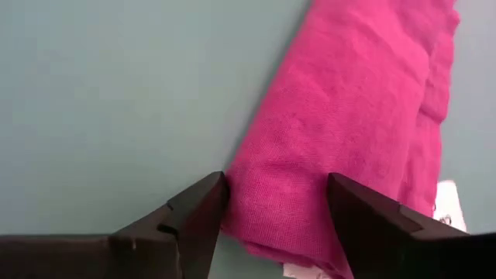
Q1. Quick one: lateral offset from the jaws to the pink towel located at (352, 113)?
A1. right 1.6 inches

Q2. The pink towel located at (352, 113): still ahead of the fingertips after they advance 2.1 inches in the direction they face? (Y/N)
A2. N

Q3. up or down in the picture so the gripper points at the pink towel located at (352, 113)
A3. up

